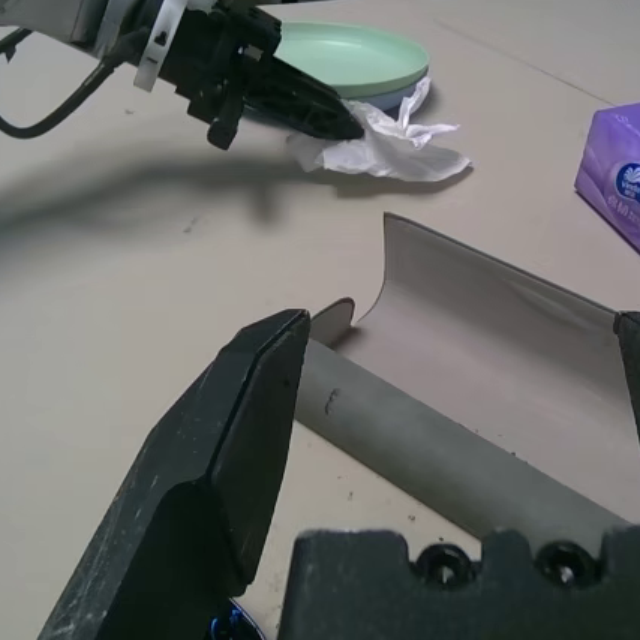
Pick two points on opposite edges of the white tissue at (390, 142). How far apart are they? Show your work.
Actual size ≈ 10.2 cm
Opposite edges: (306, 169), (447, 124)
Apparent size = √((447 − 306)² + (169 − 124)²) = 148 px
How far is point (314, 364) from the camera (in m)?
0.225
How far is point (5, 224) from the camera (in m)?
0.316
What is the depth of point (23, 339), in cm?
25.3
